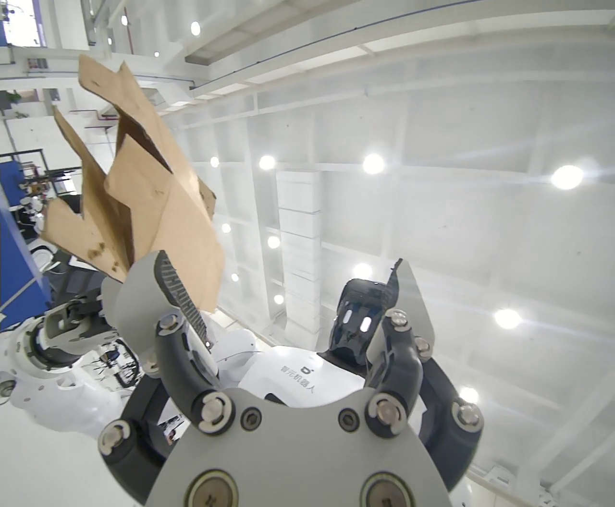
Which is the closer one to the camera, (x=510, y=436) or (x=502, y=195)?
(x=502, y=195)

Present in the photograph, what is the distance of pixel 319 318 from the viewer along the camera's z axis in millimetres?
6226

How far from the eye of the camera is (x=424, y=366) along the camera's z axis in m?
0.087

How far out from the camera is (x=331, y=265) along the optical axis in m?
5.365

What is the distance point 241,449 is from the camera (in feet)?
0.177

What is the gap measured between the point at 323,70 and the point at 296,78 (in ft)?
2.013

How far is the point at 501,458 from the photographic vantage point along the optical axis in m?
3.664

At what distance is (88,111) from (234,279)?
629.1 centimetres

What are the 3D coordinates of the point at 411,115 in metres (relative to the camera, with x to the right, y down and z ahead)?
(1.531, -1.974, 3.048)

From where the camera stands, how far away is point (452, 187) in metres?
2.934

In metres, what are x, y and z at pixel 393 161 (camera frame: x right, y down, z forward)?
(1.432, -1.499, 3.463)

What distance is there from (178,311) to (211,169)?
285.86 inches

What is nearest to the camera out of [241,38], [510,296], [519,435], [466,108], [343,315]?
[343,315]

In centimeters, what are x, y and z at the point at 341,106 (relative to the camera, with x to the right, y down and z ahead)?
(71.5, -261.2, 384.3)

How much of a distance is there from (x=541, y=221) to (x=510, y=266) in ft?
2.067

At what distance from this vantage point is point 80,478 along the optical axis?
2134 mm

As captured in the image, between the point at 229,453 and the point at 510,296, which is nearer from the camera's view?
the point at 229,453

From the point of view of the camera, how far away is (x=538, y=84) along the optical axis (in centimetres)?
197.0

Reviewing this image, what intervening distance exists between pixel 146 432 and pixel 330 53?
14.036ft

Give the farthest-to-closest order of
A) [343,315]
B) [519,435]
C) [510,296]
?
1. [519,435]
2. [510,296]
3. [343,315]

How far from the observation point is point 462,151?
2706 millimetres

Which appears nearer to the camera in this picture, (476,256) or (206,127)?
(476,256)

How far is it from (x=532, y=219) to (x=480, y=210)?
0.532m
